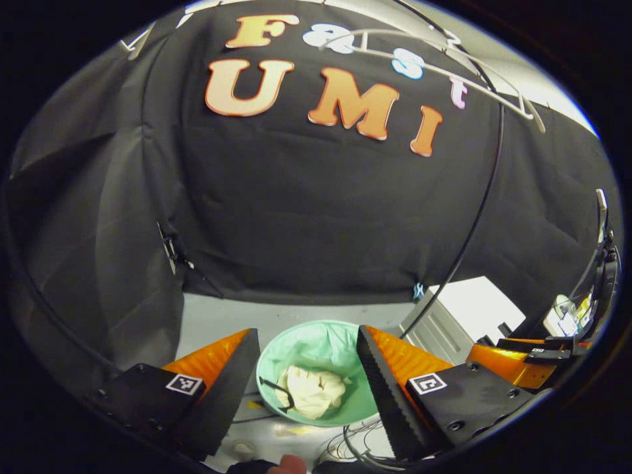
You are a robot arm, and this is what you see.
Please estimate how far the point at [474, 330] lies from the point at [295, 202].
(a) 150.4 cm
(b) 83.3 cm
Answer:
b
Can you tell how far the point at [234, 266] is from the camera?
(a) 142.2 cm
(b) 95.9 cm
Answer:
b
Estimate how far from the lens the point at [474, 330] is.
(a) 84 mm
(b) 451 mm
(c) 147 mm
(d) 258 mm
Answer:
b
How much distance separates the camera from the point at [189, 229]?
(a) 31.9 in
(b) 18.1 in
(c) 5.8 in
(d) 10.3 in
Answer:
a
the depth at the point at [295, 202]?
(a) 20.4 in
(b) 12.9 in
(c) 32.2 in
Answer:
c
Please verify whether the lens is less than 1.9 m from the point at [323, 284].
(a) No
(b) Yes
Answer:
b
